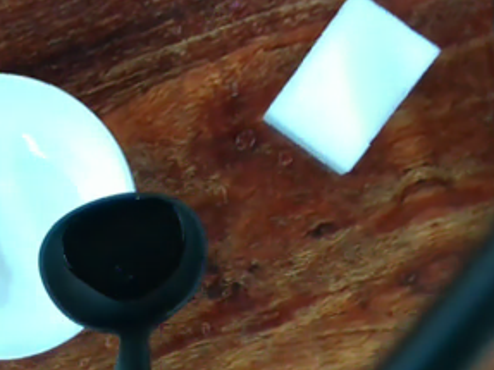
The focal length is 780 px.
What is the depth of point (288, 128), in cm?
53.5
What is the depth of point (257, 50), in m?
0.559
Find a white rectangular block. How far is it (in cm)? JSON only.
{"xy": [367, 61], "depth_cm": 52.5}
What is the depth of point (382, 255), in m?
0.563
